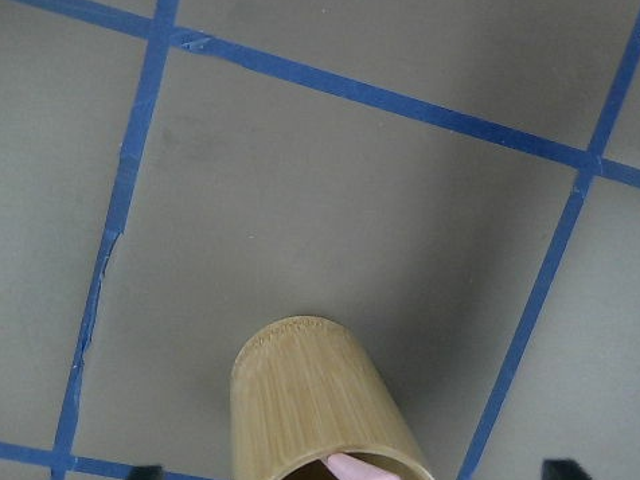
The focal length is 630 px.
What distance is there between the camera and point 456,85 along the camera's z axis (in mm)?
322

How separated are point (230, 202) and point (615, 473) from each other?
0.300 meters

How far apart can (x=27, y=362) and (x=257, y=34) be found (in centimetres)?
20.7

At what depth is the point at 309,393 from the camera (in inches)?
10.20

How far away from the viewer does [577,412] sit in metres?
0.385

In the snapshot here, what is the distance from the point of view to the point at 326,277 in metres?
0.338

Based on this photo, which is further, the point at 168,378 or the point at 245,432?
the point at 168,378

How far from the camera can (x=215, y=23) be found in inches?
11.71

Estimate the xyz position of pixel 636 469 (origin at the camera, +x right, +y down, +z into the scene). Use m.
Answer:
(0.203, 0.147, 0.403)

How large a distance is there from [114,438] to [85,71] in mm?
197

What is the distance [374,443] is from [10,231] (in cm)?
20.7

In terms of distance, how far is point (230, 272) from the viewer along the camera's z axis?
0.330m

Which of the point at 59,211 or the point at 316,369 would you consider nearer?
the point at 316,369

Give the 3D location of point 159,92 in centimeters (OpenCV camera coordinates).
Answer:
(-7.8, -7.1, 30.1)

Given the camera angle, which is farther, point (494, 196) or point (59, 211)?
point (494, 196)

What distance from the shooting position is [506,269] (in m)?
0.353

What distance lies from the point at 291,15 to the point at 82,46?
9.9cm

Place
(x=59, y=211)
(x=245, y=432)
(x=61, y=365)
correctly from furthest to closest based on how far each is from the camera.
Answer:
(x=61, y=365) → (x=59, y=211) → (x=245, y=432)

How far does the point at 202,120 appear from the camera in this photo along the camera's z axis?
1.010 ft

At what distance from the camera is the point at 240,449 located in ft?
0.863

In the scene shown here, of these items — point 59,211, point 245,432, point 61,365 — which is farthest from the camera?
point 61,365

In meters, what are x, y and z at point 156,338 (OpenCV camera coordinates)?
(-0.088, 0.053, 0.333)

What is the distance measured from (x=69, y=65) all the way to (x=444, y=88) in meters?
0.184
